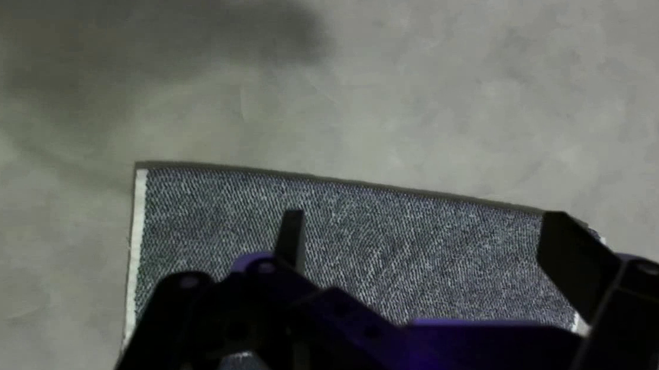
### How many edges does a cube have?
A cube has twelve edges.

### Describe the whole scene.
A dark grey woven cloth with a white strip along its left edge lies on a plain, light grey surface. A black gripper reaches in from the bottom of the view, covering part of the cloth, and there is a soft shadow at the upper left.

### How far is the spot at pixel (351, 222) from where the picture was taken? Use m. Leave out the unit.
0.386

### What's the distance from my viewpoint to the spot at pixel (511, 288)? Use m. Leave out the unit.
0.414

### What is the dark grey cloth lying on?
A pale grey surface

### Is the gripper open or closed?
The gripper is open, with its two fingers spread apart.

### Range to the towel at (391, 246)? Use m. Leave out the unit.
0.392

